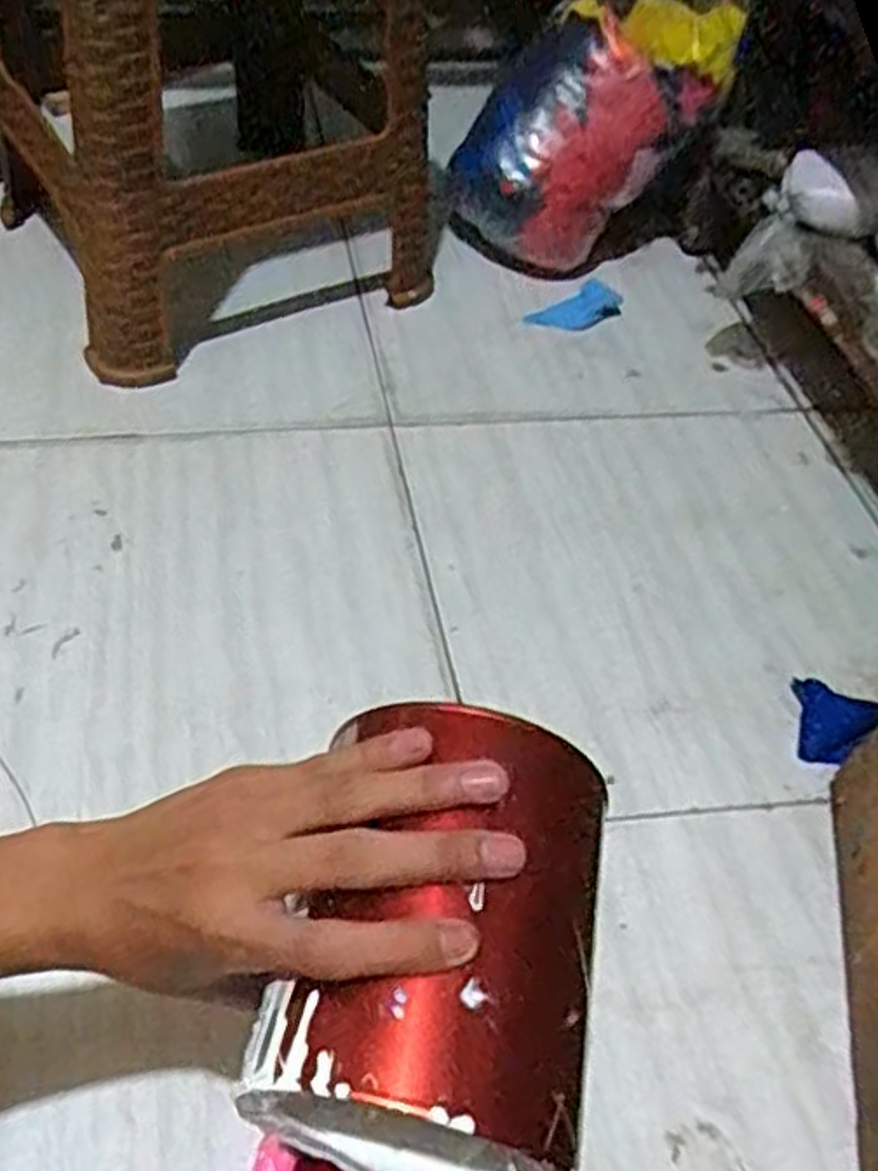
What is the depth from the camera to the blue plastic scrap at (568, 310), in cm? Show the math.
Opposite edges: (530, 325), (611, 288)
Actual size across the line of sight ≈ 9.2 cm
Size in the image = √((611 - 530)² + (325 - 288)²) = 89 px
Focal length ≈ 980 px
Distance from the camera = focal length × actual size / size in the image = 980 × 9.2 / 89 = 101.3 cm
